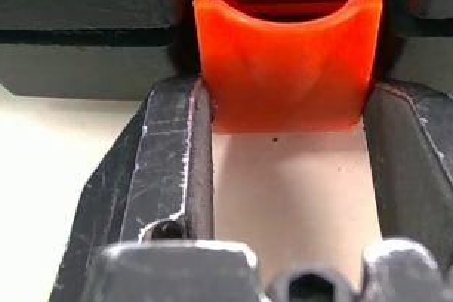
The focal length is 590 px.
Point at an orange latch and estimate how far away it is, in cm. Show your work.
Position in the image: (284, 62)
Edges: (199, 41), (377, 39)
Size in the image = √((377 − 199)² + (41 − 39)²) = 178 px
Actual size ≈ 2.5 cm
Depth = focal length × actual size ÷ size in the image = 590 × 2.5 ÷ 178 = 8.3 cm
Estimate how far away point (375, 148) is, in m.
0.10
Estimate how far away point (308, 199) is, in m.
0.11
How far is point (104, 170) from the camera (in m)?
0.07
